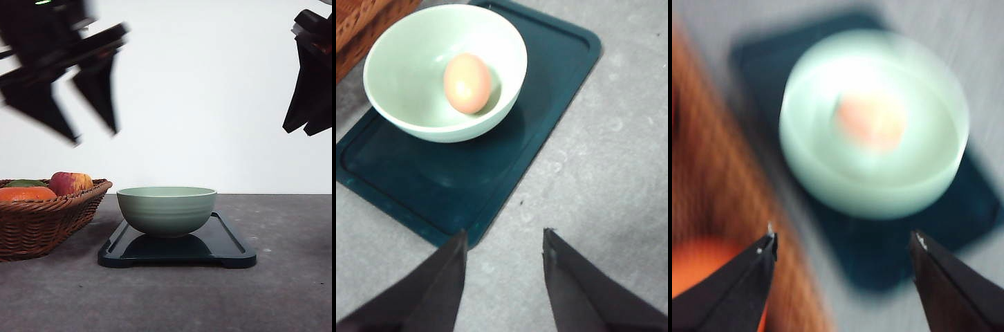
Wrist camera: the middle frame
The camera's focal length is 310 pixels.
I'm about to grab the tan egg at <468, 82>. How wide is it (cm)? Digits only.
4.2

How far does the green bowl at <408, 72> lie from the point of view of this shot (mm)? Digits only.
296

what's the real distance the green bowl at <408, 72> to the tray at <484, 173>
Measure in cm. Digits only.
12.0

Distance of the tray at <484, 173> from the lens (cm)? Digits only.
27.9

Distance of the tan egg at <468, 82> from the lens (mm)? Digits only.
277

